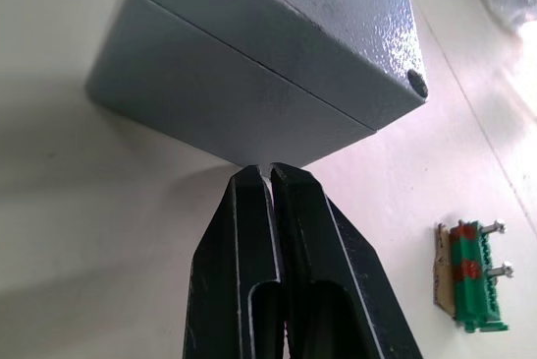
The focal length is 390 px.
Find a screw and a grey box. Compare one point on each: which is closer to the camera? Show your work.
Screw: pixel (505, 270), depth ≈ 15.9 cm
Grey box: pixel (262, 44), depth ≈ 7.8 cm
Depths: 7.8 < 15.9
Closer to the camera: grey box
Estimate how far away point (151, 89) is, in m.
0.092
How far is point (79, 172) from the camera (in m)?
0.089
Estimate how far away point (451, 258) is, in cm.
16.8
